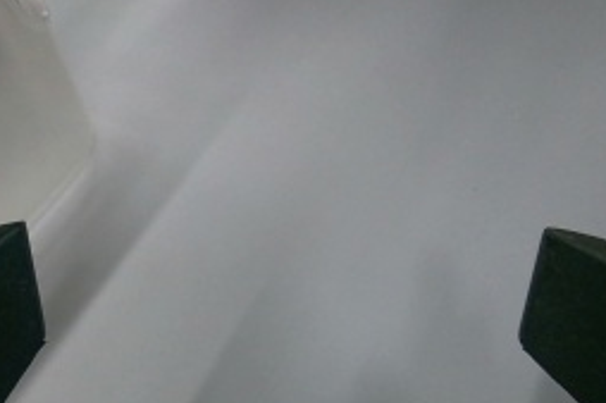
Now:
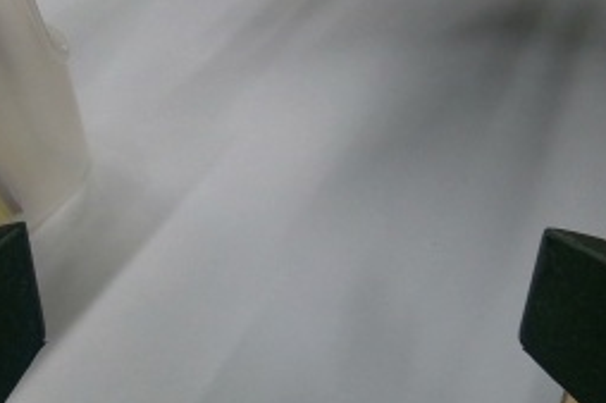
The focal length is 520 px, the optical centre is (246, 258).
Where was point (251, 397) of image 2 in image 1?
[268, 381]
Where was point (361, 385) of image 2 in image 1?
[391, 364]
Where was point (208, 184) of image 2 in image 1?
[220, 149]
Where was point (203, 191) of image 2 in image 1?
[215, 157]
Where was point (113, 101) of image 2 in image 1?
[120, 68]
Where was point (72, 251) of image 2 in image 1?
[81, 232]
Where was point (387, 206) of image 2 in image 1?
[421, 156]
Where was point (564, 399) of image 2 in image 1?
out of view
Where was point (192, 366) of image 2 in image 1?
[204, 349]
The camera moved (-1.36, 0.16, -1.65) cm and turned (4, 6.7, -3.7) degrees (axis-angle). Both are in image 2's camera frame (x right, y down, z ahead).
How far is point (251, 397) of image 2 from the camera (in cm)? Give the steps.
Match in image 1: (268, 381)
Lens distortion: small
Corrected for the turn = (268, 381) rotated by (-4, -6.7, 3.7) degrees = (198, 420)
Parallax in x = 198 − 251 = -53 px
Pixels from centre = 198 − 246 = -48 px
Depth = (focal length × move right − pixels from centre × move ahead) ÷ parallax = (520 × (-1.36) − (-48) × (-1.65)) ÷ (-53) = (-707.2 − 79.2) ÷ (-53) = -786.4 ÷ (-53) = 14.8 cm
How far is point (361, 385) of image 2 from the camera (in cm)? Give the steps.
Match in image 1: (391, 364)
Lens distortion: small
Corrected for the turn = (391, 364) rotated by (-4, -6.7, 3.7) degrees = (321, 407)
Parallax in x = 321 − 361 = -40 px
Pixels from centre = 321 − 246 = 75 px
Depth = (focal length × move right − pixels from centre × move ahead) ÷ parallax = (520 × (-1.36) − 75 × (-1.65)) ÷ (-40) = (-707.2 − (-123.75)) ÷ (-40) = -583.45 ÷ (-40) = 14.6 cm
